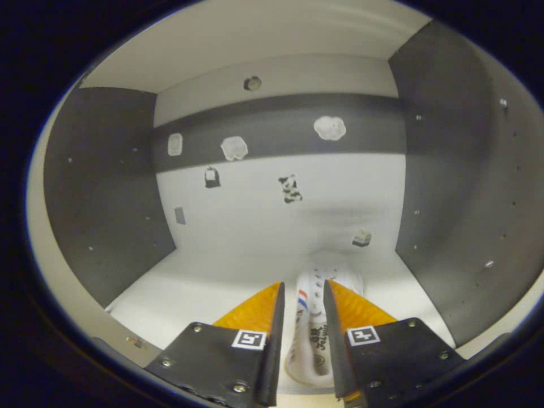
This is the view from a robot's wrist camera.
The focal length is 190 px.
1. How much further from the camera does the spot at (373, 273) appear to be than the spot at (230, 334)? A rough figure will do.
~7 inches
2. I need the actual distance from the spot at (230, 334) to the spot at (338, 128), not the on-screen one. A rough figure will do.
~12 inches
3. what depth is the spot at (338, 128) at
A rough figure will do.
~10 inches
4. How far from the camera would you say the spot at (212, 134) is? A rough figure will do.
~11 inches
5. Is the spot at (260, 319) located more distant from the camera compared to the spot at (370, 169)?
no
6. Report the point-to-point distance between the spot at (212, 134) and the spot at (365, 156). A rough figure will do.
~10 inches
